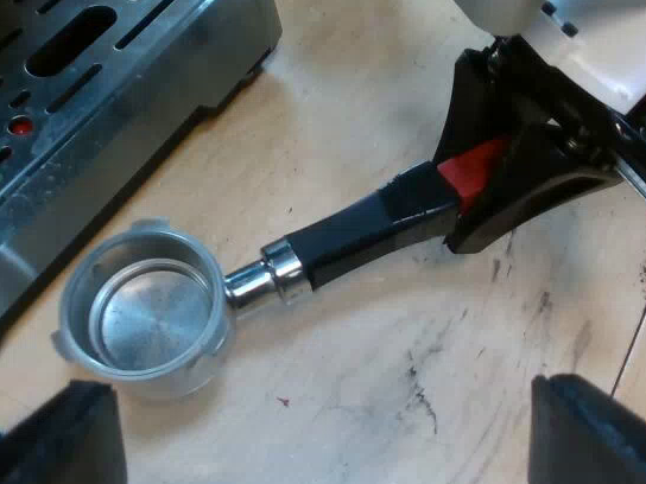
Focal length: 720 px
the dark handle est. width (mm) = 24
